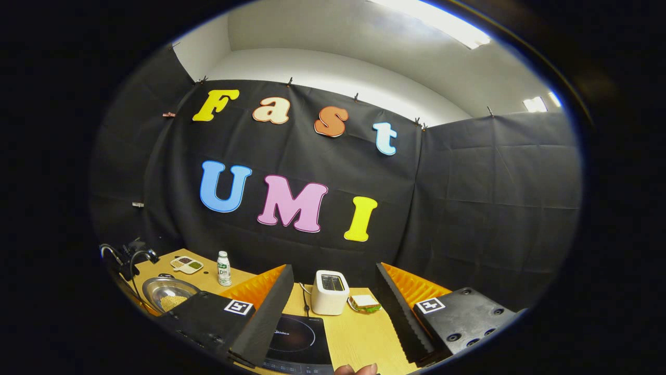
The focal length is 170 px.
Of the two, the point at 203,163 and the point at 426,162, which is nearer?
the point at 203,163

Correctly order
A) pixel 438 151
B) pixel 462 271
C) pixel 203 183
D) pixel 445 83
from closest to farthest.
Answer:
pixel 462 271, pixel 203 183, pixel 438 151, pixel 445 83

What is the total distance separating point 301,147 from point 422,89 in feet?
6.453

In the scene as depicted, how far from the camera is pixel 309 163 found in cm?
101.5

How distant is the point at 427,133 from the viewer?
1182 millimetres

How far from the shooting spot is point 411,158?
3.811ft

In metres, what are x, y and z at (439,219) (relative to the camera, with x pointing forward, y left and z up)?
(0.891, -0.664, -0.200)

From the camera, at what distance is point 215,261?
2.634 feet

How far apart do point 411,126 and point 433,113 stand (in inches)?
32.92

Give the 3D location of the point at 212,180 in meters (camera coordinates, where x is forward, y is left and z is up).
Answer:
(0.831, 0.748, 0.076)

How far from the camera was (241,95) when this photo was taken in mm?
885

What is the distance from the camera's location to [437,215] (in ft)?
3.006

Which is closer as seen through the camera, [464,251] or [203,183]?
[464,251]

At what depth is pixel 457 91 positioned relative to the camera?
1494mm

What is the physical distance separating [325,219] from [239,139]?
2.605ft

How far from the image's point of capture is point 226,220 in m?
0.865

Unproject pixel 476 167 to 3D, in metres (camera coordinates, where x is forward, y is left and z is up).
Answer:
(0.735, -0.864, 0.164)

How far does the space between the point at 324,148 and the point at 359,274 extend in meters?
0.979

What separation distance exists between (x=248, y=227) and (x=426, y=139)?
4.898 feet

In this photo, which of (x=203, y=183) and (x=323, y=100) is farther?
(x=323, y=100)

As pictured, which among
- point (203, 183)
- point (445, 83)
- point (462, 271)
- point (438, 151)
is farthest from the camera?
point (445, 83)

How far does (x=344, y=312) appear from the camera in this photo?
20.83 inches

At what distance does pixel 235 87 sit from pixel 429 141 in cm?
159.2
